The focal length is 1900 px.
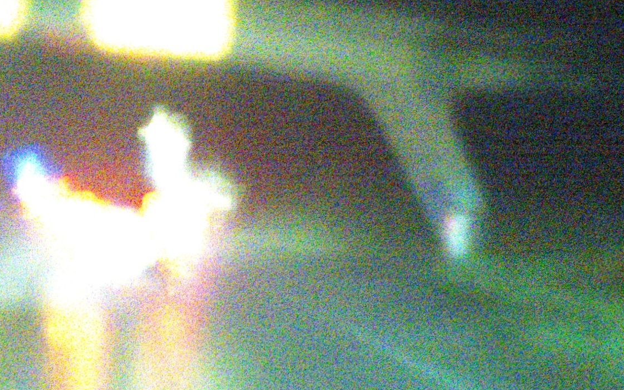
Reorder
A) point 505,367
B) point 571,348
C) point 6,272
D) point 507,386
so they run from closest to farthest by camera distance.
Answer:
point 507,386 → point 505,367 → point 571,348 → point 6,272

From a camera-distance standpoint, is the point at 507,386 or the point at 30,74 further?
the point at 30,74

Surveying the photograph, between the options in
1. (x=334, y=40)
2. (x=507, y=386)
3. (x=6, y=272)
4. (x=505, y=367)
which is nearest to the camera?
(x=507, y=386)

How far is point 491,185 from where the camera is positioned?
52676 mm

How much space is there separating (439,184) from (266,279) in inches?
341

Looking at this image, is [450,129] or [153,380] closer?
[153,380]

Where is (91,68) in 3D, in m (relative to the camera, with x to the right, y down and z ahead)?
(-5.21, -2.96, 44.72)

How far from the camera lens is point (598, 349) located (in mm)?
18400

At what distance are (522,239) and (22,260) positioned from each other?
12.1m

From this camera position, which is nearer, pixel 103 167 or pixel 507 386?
pixel 507 386

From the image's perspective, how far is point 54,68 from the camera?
147 ft

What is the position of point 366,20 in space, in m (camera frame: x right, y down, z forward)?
(1.38, -4.44, 48.68)

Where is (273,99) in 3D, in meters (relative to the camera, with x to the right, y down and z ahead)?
(-0.95, -2.32, 46.79)

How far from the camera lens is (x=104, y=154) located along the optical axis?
4612 centimetres

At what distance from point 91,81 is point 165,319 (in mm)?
6037

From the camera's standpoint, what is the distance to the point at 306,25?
48011 millimetres

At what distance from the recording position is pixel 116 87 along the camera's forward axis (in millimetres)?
46094

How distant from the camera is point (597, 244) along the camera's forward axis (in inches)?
1379

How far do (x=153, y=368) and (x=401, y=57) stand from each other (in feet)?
37.3

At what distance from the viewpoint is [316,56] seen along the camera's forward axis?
165 feet

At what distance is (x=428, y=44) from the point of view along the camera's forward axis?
170 ft

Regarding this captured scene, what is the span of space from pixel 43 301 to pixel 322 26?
956cm

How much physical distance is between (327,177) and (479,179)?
7.22m
